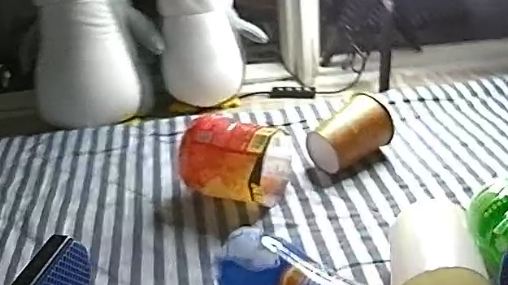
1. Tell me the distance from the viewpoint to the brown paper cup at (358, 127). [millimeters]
Approximately 551mm
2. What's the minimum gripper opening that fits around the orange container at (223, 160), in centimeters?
Approximately 7.7cm
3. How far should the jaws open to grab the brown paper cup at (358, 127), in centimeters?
Approximately 6.0cm
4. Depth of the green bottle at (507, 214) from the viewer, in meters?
Approximately 0.389m
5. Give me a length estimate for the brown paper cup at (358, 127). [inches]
Approximately 4.1in
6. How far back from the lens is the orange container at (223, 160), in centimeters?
Approximately 48.0cm
